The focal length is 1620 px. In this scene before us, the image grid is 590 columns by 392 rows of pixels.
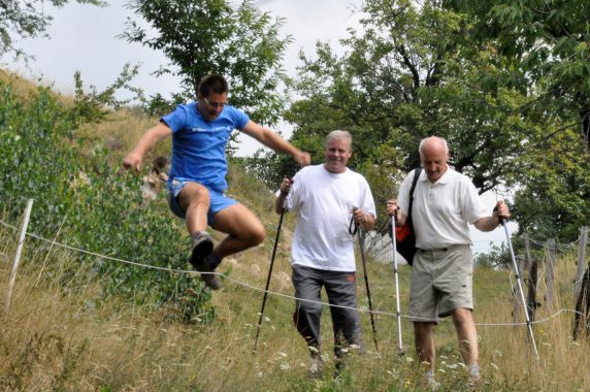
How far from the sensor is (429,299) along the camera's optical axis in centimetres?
1248

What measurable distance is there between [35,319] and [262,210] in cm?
2896

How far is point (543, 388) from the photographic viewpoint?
1039 cm

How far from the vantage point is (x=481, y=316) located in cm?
2449

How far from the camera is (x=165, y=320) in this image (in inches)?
540

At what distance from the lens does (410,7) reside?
61754 mm

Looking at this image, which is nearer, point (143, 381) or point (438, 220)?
point (143, 381)

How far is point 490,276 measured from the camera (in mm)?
48526

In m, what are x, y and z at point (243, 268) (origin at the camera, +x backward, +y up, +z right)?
(-28.37, -1.27, -0.89)

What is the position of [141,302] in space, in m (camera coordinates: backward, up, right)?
(-14.90, -0.98, -1.41)

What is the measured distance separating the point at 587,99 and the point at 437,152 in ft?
15.2

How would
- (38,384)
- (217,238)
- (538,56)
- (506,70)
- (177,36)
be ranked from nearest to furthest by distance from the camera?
(38,384), (538,56), (506,70), (217,238), (177,36)

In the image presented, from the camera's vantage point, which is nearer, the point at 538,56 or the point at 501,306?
the point at 538,56

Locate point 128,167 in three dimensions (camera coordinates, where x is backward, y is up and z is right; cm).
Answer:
(-1145, 20, -118)

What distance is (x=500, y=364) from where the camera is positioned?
12.9 m

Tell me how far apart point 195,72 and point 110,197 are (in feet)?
66.5

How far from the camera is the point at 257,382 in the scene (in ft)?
33.6

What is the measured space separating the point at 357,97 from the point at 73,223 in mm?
50603

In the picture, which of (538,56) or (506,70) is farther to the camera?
(506,70)

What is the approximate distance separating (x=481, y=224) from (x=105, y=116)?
2277 centimetres

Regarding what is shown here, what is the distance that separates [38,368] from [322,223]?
4.49m

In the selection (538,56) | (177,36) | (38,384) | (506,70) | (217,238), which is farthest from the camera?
(177,36)

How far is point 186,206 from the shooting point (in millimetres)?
12752
